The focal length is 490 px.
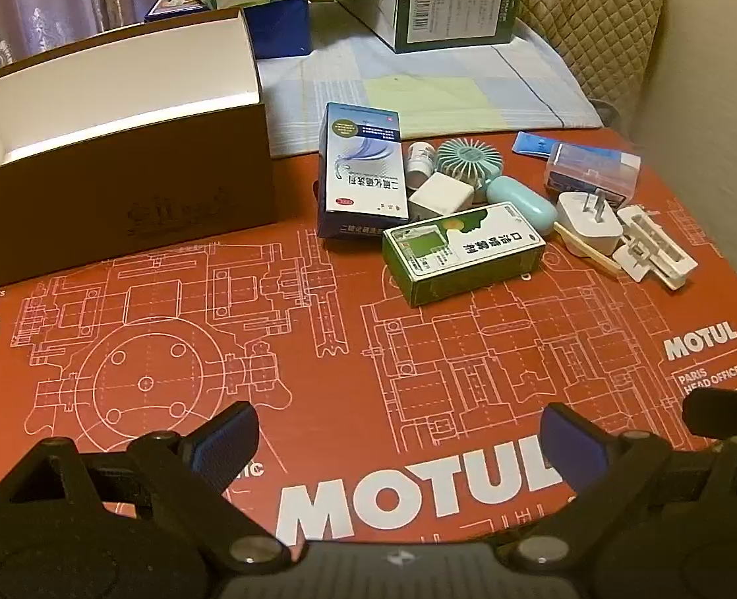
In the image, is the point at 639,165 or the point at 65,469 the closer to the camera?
the point at 65,469

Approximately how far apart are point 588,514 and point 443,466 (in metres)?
0.228

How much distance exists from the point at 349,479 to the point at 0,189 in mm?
333

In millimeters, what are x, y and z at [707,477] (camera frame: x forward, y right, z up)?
(72, 63, -34)

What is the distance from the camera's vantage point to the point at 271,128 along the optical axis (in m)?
0.507

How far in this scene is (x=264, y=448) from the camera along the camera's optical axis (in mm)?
289

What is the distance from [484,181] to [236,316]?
0.794ft

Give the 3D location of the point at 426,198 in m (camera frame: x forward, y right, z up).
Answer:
(0.402, 0.048, 0.084)

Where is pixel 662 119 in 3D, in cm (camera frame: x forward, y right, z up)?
(95.2, 68.9, 42.5)

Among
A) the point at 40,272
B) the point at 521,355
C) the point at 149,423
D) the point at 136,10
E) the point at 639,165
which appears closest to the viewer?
the point at 149,423

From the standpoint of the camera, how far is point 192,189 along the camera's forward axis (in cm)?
36.5

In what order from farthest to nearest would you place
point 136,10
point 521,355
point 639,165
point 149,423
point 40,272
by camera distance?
1. point 136,10
2. point 639,165
3. point 40,272
4. point 521,355
5. point 149,423

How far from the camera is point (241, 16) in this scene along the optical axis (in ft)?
1.527

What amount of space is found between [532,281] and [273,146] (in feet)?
0.962

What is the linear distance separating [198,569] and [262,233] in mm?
373

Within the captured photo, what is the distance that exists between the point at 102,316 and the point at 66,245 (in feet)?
0.250

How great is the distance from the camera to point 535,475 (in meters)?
0.278

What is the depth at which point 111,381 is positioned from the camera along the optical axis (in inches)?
12.30

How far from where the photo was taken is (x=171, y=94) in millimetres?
524

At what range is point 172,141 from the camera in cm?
32.6

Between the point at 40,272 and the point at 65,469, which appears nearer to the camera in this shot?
the point at 65,469

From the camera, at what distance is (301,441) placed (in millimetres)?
293
